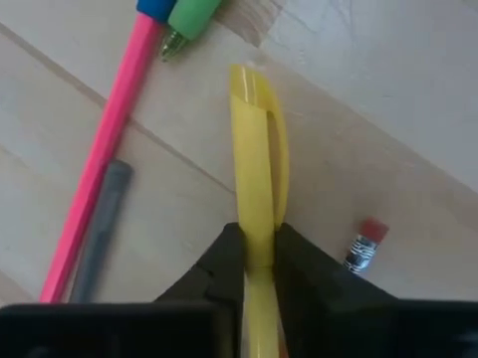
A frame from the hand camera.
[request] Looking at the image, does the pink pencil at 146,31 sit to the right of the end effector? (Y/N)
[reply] N
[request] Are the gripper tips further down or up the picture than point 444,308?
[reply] The gripper tips are further up in the picture.
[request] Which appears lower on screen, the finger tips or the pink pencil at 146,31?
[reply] In the photo, the finger tips appear lower than the pink pencil at 146,31.
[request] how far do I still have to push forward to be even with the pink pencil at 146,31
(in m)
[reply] 0.020 meters more.
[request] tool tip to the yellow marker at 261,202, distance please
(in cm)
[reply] 1.7 centimeters away.
